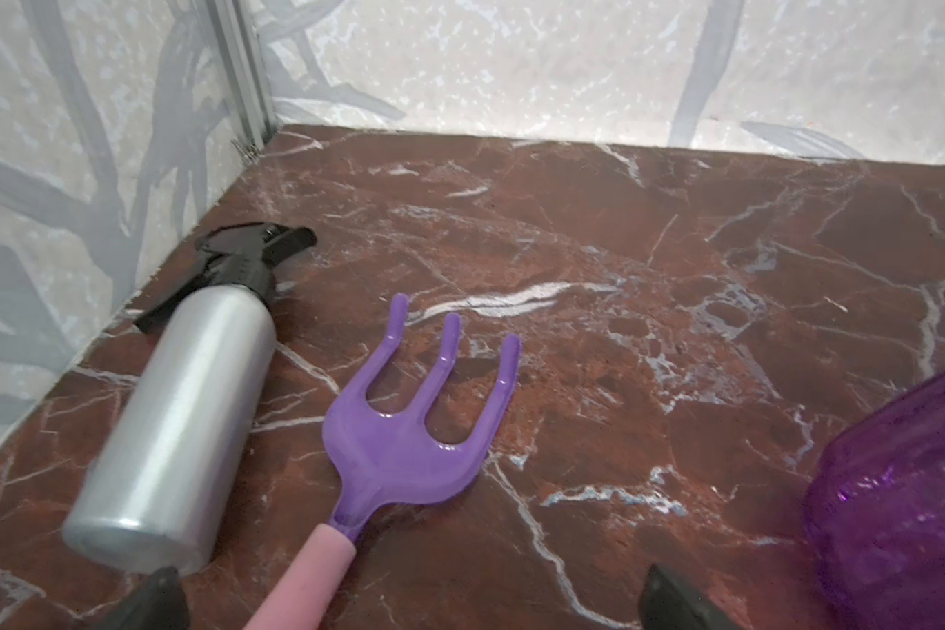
Input: In an image editor, if I drag the pink handle horizontally until it overlaps the gripper, which direction, left or right, do I drag?
Output: Right.
Input: From the camera's view, which side of the silver spray bottle located at (182, 418), right or left, is nearer to the gripper?
Output: Right.
Input: Would a small rightward shift of the gripper, as seen by the wrist camera, take it toward or away from the pink handle?
Output: Away from.
